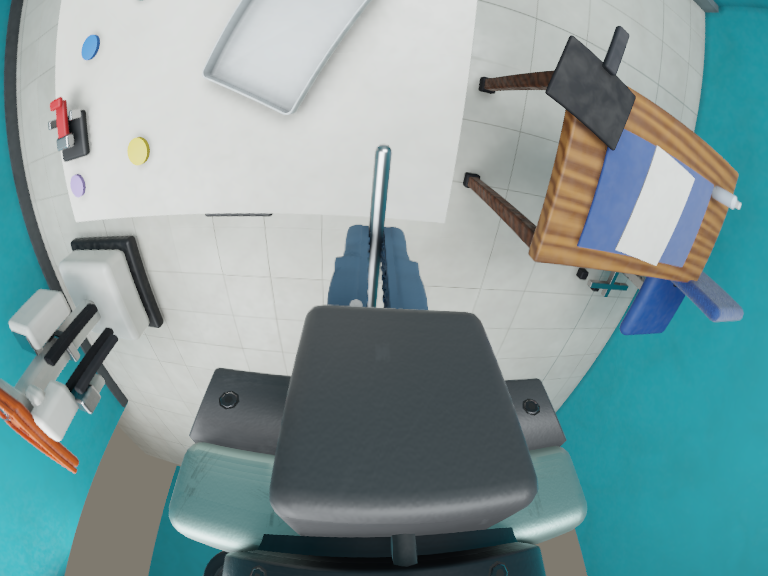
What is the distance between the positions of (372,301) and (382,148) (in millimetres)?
87

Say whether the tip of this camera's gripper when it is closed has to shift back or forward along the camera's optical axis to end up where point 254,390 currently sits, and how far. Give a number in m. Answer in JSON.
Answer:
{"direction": "back", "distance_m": 0.108}

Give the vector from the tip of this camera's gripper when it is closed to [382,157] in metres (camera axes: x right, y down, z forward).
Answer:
(0.004, -0.033, -0.035)

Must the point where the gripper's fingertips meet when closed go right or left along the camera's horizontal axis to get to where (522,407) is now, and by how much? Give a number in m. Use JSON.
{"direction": "right", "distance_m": 0.037}

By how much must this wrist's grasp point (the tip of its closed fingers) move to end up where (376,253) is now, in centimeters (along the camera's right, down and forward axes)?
(0.1, 0.9, -0.7)

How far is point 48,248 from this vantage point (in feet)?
4.35

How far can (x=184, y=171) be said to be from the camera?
0.38 meters

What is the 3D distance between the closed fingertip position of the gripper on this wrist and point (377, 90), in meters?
0.29

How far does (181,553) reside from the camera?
235.9 cm

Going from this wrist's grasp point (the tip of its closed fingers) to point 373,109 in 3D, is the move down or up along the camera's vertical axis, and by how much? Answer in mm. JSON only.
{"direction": "up", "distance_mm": 211}

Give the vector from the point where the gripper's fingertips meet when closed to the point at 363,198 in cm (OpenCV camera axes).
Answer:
(-2.5, -10.4, 26.0)

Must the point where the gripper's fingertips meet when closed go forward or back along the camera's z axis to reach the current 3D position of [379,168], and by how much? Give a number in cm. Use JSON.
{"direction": "back", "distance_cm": 3.2}

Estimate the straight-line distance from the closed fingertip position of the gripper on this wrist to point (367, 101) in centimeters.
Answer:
28.5

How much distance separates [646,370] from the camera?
5.158 feet

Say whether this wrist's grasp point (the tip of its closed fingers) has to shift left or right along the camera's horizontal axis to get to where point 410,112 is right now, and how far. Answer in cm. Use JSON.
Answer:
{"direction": "right", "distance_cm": 4.1}

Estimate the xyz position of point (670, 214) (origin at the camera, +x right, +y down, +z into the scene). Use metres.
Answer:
(0.908, -0.233, 0.625)

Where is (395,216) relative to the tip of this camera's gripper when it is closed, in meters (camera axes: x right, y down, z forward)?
(0.022, -0.080, 0.278)

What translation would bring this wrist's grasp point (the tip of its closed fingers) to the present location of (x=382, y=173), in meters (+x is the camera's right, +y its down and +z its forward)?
(0.004, -0.027, -0.031)
